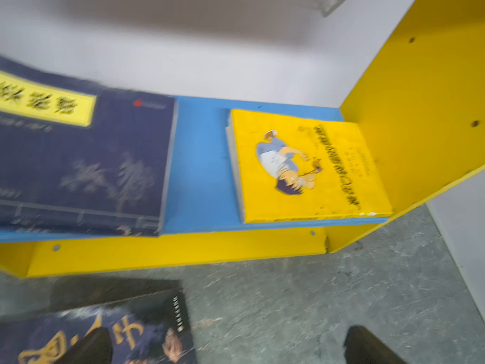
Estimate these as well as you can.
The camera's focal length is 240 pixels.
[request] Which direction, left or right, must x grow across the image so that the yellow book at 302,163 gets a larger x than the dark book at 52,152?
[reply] right
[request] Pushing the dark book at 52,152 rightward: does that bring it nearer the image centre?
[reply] yes
